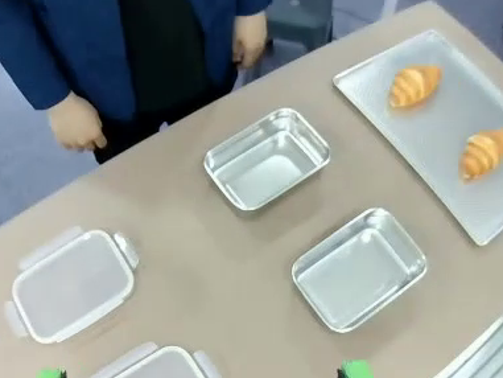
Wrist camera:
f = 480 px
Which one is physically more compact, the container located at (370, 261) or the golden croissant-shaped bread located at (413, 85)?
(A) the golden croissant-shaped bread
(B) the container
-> (A)
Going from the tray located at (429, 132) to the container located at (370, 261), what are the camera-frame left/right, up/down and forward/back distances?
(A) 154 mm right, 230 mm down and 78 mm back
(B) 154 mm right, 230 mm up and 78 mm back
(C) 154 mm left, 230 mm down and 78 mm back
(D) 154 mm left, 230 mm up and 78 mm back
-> (C)
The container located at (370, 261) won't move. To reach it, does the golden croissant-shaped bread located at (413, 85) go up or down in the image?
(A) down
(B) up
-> (A)
